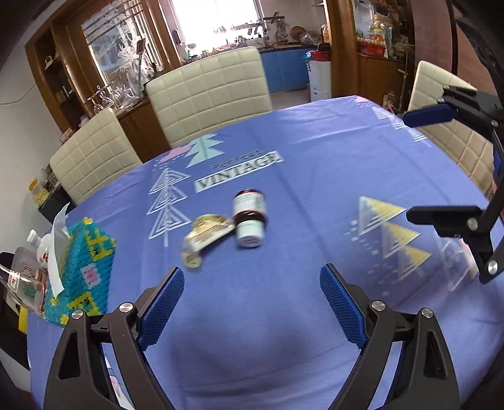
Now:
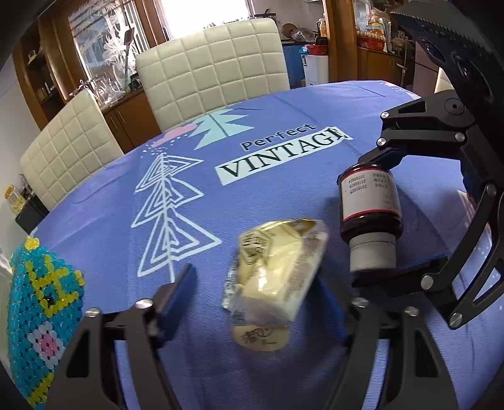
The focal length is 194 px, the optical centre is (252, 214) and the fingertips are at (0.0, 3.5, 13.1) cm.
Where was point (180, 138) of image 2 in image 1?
[179, 157]
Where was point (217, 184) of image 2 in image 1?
[193, 192]
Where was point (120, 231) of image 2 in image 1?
[139, 217]
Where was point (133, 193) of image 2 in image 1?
[147, 194]
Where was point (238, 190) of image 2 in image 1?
[204, 196]
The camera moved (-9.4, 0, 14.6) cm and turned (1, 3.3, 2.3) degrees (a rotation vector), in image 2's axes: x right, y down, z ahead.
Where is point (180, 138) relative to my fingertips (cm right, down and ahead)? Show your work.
Same point in image 1: (179, 157)
Lens distortion: large, but it has little effect on this depth
Corrected for the turn = (179, 157) rotated by (-1, -3.3, -2.3) degrees = (164, 163)
Shift in y = 163 − 138 = 25 px
Pixels from centre = 163 − 214 = -51 px
Depth = (focal length × move down − pixels from centre × move ahead) ÷ shift = (194 × 0 − (-51) × 14.6) ÷ 25 = (0 − (-744.6)) ÷ 25 = 744.6 ÷ 25 = 29.8 cm
Right of the camera ≈ -12.3 cm
Down from the camera ≈ -13.0 cm
Offset = (right, down, depth) − fingertips = (-12.3, -13.0, 29.8) − (0.0, 3.5, 13.1) = (-12.3, -16.5, 16.7) cm
Is that point where the fingertips would close? no
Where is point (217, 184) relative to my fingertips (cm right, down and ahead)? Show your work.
Same point in image 1: (193, 192)
Lens distortion: too large to triangulate
Depth ≈ 19.7 cm
Right of the camera = (x − centre x) × depth ÷ focal length = (217 − 252) × 19.7 ÷ 194 = -3.6 cm
Down from the camera = (y − centre y) × depth ÷ focal length = (184 − 214) × 19.7 ÷ 194 = -3.0 cm
Offset = (right, down, depth) − fingertips = (-3.6, -3.0, 19.7) − (0.0, 3.5, 13.1) = (-3.6, -6.5, 6.6) cm
Is that point where the fingertips would close? no
